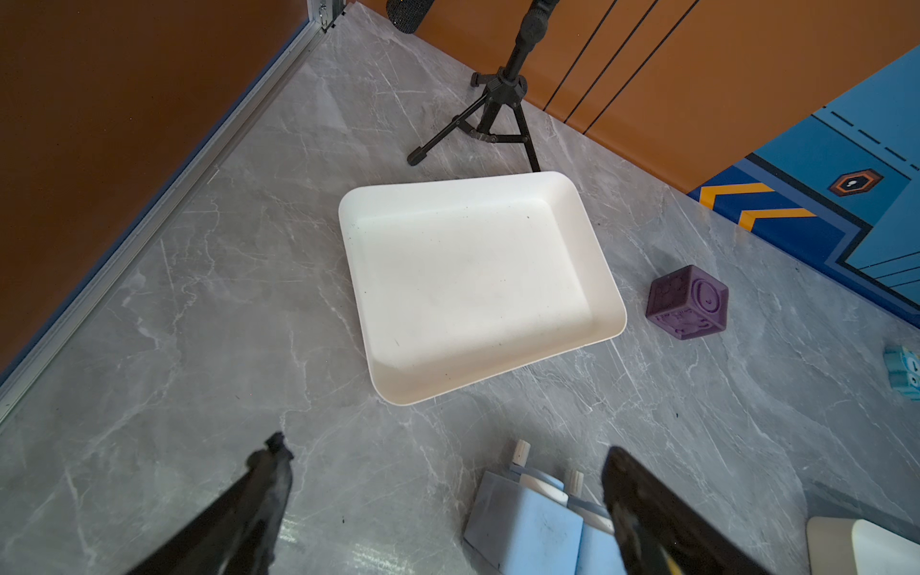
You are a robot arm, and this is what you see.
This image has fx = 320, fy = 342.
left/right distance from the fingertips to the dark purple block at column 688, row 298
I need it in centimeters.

The lateral shift required before the jaws line up with the dark purple block at column 688, row 298 is 26.6 cm right.

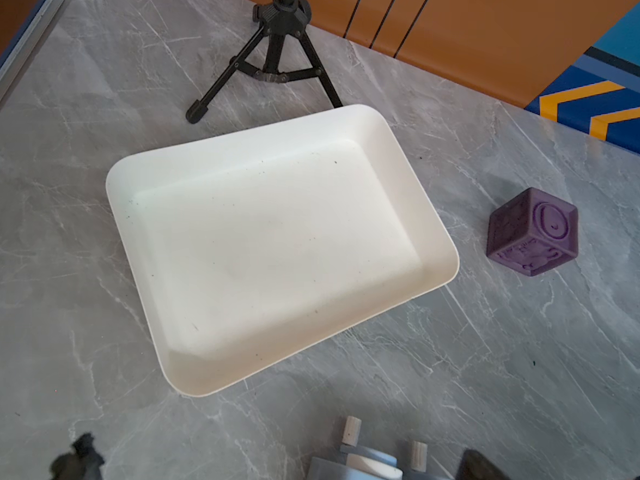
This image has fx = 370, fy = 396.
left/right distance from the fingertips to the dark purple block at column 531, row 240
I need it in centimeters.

The lateral shift required before the jaws line up with the dark purple block at column 531, row 240 is 23.9 cm right.

